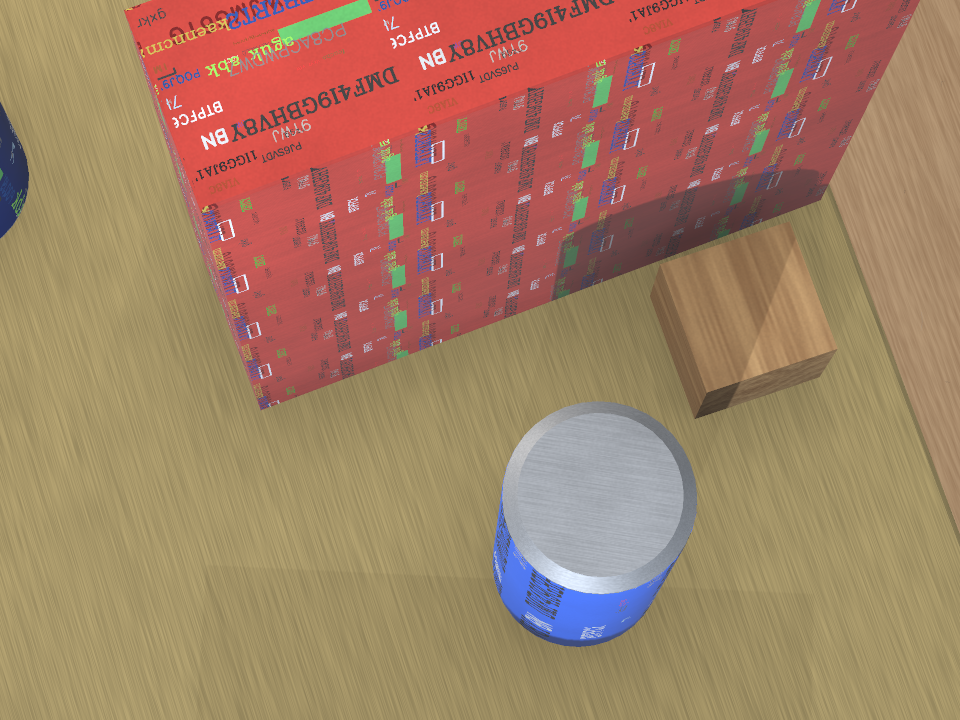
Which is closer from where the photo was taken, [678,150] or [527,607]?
[678,150]

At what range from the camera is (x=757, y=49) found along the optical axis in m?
0.728

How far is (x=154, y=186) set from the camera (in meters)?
0.931

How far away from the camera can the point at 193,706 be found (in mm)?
896

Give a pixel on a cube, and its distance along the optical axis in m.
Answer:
(742, 320), 0.881 m

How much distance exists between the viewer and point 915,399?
177.8 centimetres

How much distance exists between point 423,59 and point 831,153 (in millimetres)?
222

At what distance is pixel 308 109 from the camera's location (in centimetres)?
68.4

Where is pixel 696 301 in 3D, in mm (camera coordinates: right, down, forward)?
(66, -18, 882)

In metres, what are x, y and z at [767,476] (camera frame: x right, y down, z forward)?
(0.091, 0.037, 0.914)

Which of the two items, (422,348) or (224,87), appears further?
(422,348)

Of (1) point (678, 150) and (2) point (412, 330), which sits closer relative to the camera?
(1) point (678, 150)

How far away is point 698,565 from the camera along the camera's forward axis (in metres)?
0.907

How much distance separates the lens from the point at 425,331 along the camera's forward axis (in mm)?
896

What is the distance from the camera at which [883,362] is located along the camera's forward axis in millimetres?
922

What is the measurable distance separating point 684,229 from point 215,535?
17.6 centimetres

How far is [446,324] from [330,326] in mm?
66
